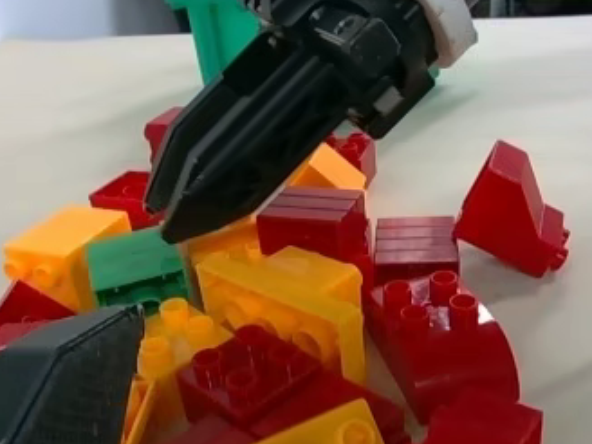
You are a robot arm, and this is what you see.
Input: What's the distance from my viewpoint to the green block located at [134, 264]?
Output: 25.9 centimeters
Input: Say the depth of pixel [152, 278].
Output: 25.5 centimeters
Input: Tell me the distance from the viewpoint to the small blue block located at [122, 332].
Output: Not visible
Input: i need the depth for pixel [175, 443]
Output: 19.7 centimeters
